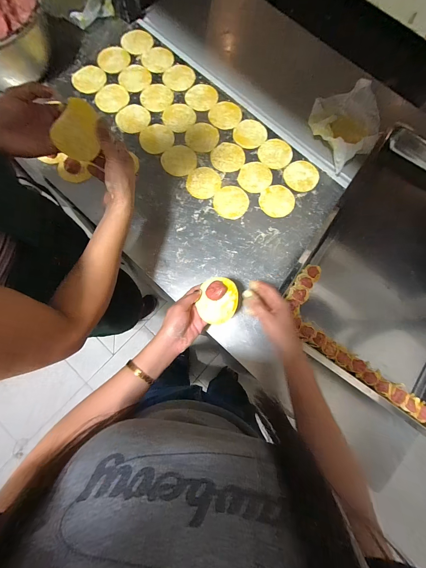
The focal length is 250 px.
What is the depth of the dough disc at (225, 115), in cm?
63.7
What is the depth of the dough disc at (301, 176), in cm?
61.1
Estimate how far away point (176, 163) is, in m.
0.60
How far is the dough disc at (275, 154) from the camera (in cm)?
62.3
